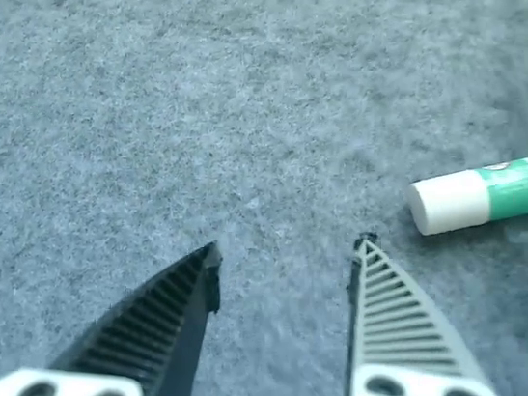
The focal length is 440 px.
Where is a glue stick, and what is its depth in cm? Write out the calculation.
Pixel: (471, 197)
Edges: (473, 169), (484, 222)
Size in the image = √((484 - 473)² + (222 - 169)²) = 54 px
True size ≈ 1.9 cm
Distance from the camera = focal length × true size / size in the image = 440 × 1.9 / 54 = 15.5 cm
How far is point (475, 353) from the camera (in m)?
0.153
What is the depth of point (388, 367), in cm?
7.8
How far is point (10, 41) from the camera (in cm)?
24.1
